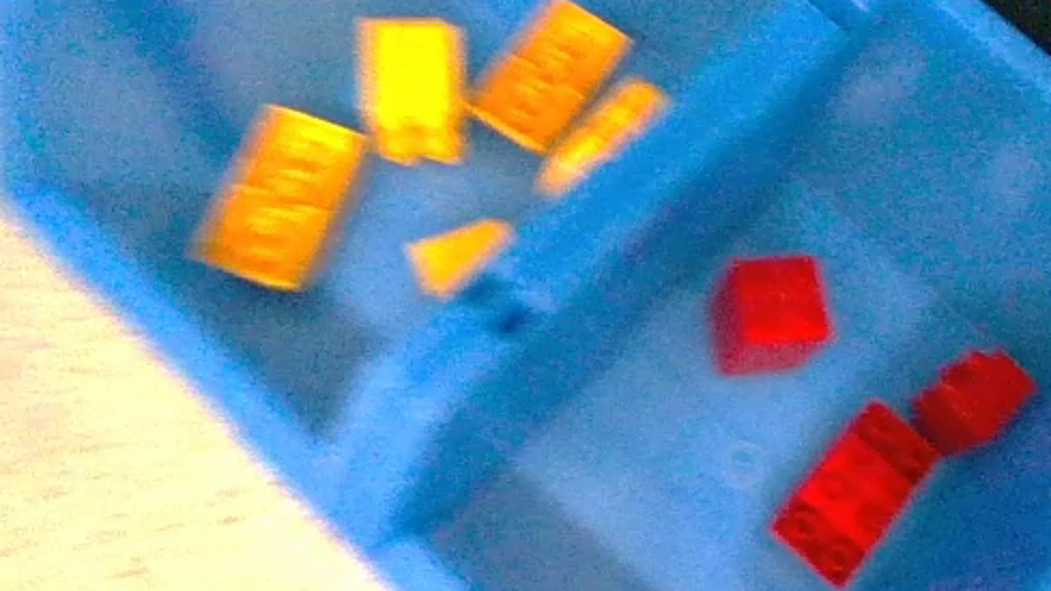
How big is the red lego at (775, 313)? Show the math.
Real size ≈ 4.4 cm
Endpoints: (711, 319), (827, 309)
Size in the image = sqrt((827 - 711)^2 + (319 - 309)^2) = 116 px
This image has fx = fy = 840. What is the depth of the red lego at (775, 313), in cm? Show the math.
Distance from the camera = focal length * real size / size in the image = 840 * 4.4 / 116 = 31.9 cm
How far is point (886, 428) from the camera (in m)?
0.30
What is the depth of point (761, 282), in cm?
29.5
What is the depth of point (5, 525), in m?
0.27
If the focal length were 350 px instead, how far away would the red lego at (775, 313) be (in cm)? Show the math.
Distance from the camera = focal length * real size / size in the image = 350 * 4.4 / 116 = 13.3 cm
